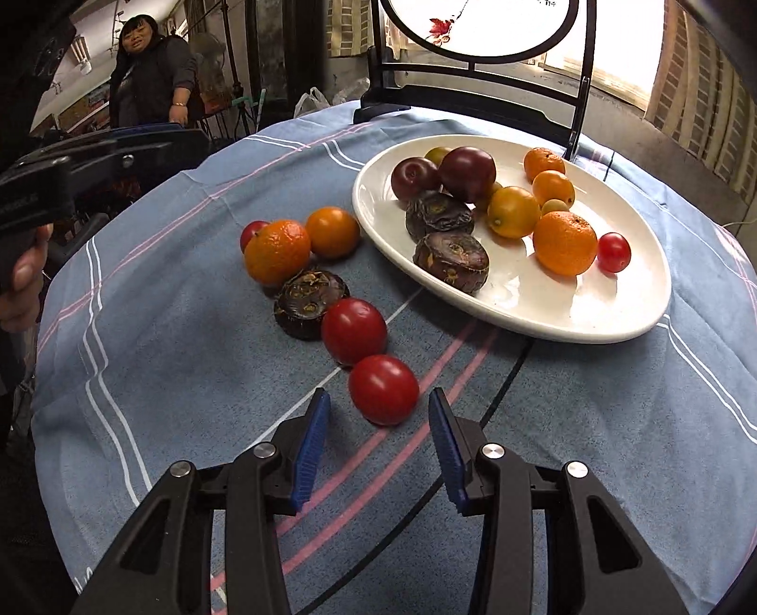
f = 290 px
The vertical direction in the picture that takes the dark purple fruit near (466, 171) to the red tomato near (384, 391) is down.
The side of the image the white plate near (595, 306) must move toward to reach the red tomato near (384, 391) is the left.
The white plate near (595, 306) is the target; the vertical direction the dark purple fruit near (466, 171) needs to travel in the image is down.
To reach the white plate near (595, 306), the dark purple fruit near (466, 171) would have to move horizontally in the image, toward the right.
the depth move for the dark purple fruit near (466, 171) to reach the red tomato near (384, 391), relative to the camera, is closer
